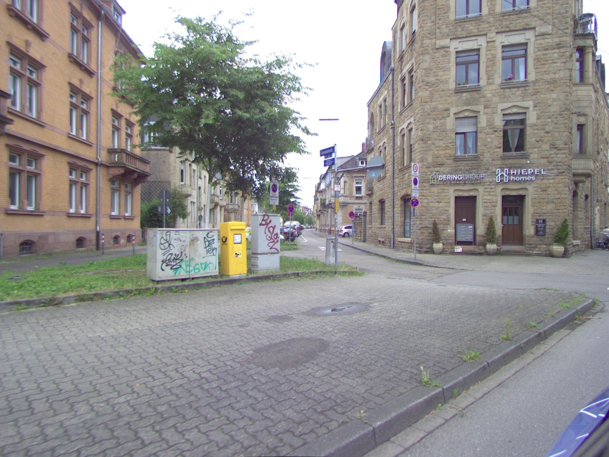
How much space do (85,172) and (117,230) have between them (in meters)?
4.31

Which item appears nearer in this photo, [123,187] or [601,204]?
[123,187]

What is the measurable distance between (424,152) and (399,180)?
3.98m

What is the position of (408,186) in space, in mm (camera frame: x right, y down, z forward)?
(6258, -2438, 23193)

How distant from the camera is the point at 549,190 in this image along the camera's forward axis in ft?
63.7

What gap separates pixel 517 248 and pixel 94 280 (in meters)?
19.4

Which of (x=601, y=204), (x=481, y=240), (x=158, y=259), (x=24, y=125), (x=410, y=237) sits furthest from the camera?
(x=601, y=204)

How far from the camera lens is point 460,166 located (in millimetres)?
20476

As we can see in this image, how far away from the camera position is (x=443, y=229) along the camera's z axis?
818 inches

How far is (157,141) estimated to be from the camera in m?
10.8

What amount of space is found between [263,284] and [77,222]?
1495cm

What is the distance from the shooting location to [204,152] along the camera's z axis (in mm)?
11003

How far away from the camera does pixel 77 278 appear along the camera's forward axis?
26.5ft

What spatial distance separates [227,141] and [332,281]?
4.86 m

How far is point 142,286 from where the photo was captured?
277 inches

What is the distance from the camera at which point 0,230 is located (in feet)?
44.2

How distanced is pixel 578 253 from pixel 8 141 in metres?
27.2

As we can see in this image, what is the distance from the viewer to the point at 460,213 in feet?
69.0

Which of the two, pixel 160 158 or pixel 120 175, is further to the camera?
pixel 160 158

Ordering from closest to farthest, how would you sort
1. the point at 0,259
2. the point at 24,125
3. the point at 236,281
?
1. the point at 236,281
2. the point at 0,259
3. the point at 24,125

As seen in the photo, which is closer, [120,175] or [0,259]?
[0,259]

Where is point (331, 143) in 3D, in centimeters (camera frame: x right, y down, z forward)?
(79, -240, 1114)

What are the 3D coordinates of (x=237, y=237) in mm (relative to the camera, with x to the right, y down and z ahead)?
(-1590, 192, 8920)
